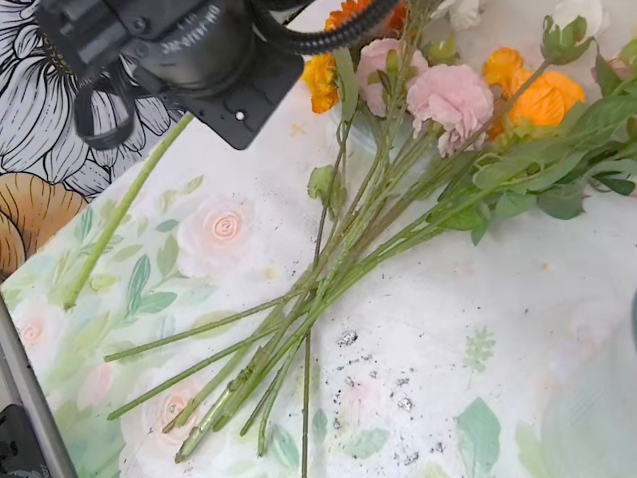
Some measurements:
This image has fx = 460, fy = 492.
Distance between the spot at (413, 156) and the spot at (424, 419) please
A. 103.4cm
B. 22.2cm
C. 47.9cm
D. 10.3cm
B. 22.2cm
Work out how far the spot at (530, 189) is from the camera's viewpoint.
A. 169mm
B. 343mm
B. 343mm
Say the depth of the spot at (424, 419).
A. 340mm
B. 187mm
A. 340mm
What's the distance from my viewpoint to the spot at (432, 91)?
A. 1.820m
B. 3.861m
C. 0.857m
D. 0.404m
D. 0.404m
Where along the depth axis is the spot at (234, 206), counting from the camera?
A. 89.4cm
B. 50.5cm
B. 50.5cm
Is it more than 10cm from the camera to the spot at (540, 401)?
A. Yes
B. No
A. Yes
